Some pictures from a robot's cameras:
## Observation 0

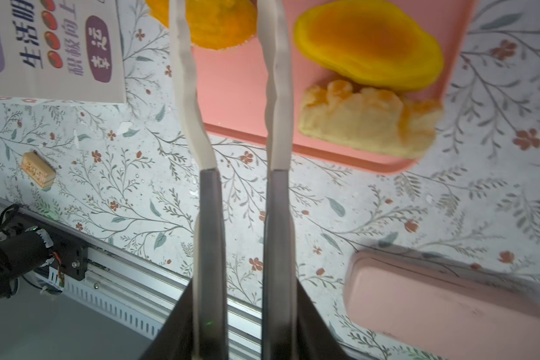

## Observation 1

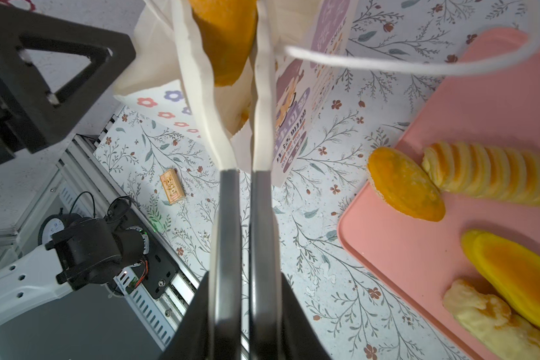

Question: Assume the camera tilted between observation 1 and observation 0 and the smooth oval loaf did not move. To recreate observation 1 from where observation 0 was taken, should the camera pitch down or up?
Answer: Up.

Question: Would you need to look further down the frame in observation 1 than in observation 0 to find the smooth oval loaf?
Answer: Yes.

